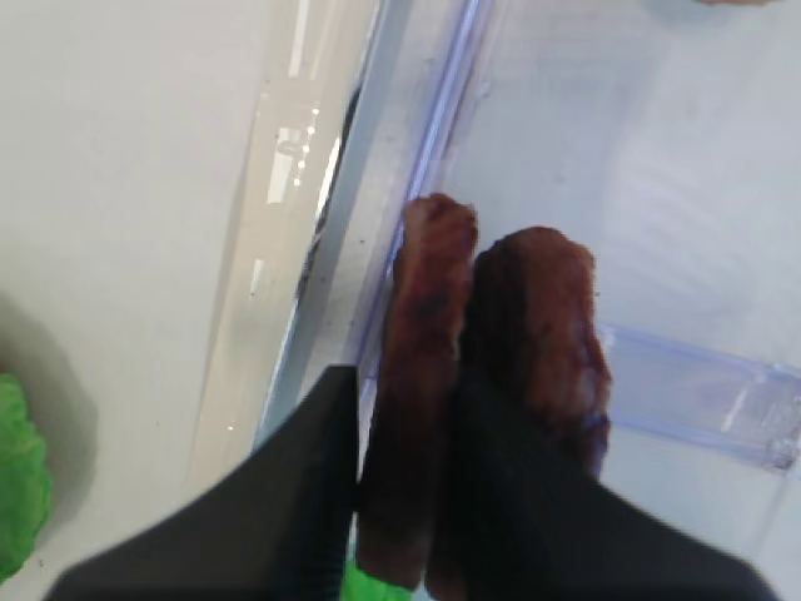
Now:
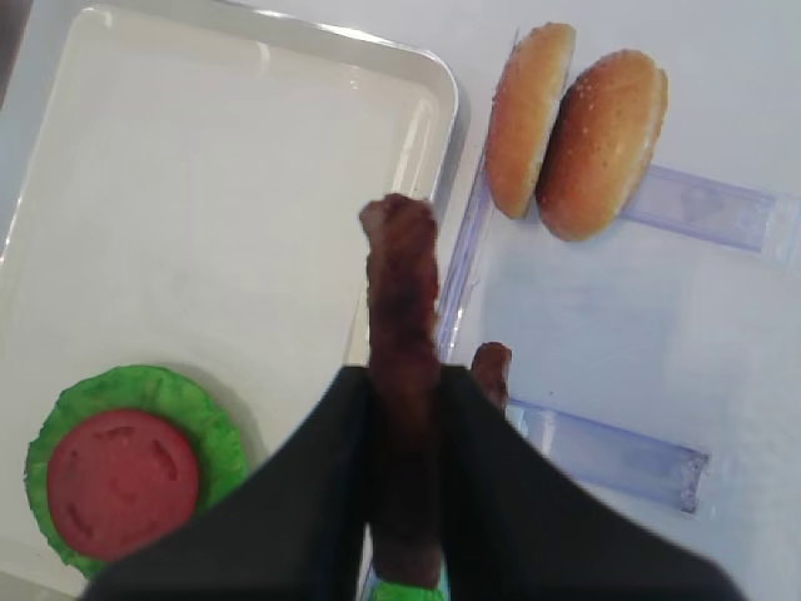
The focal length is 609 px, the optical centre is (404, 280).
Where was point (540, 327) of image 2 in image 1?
[594, 181]
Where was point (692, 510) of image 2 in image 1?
[787, 465]
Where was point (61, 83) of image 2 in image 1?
out of view
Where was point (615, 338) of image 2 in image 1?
[720, 202]
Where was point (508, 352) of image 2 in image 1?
[586, 252]
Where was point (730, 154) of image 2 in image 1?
out of view
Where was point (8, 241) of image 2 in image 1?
out of view
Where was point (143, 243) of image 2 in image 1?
out of view
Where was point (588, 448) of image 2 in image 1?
[648, 381]
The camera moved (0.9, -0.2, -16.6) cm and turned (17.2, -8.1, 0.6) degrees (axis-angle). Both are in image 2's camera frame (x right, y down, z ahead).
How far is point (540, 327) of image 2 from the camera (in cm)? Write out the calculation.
In image 1: (594, 181)
Lens distortion: small
Corrected for the turn = (594, 181) rotated by (-17.2, 8.1, -0.6) degrees = (693, 363)
Disparity in x = 693 − 540 = 153 px
Pixels from centre = 693 − 404 = 289 px
Depth = (focal length × move right − pixels from centre × move ahead) ÷ disparity = (609 × 0.9 − 289 × (-16.6)) ÷ 153 = (548.1 − (-4797.4)) ÷ 153 = 5345.5 ÷ 153 = 34.9 cm
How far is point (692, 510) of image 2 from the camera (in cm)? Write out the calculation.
In image 1: (787, 465)
Lens distortion: small
Corrected for the turn = (787, 465) rotated by (-17.2, 8.1, -0.6) degrees = (1005, 727)
Disparity in x = 1005 − 692 = 313 px
Pixels from centre = 1005 − 404 = 601 px
Depth = (focal length × move right − pixels from centre × move ahead) ÷ disparity = (609 × 0.9 − 601 × (-16.6)) ÷ 313 = (548.1 − (-9976.6)) ÷ 313 = 10524.7 ÷ 313 = 33.6 cm
